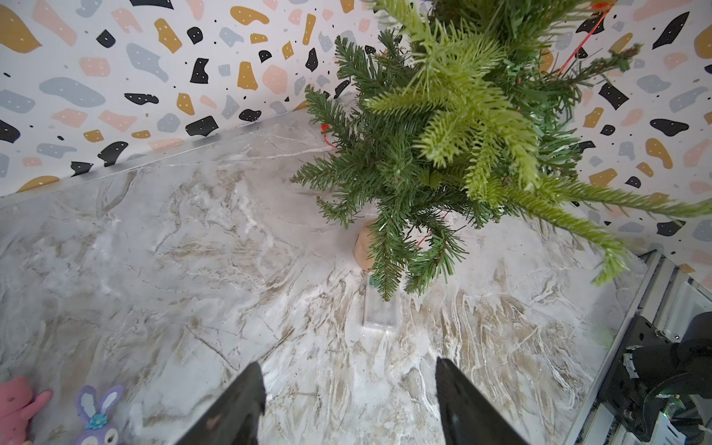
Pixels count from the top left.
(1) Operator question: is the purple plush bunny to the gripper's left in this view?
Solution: yes
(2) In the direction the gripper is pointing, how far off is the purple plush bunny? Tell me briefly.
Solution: 8.1 cm more.
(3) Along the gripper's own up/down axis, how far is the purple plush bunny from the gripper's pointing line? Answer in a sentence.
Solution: Go 18.9 cm down.
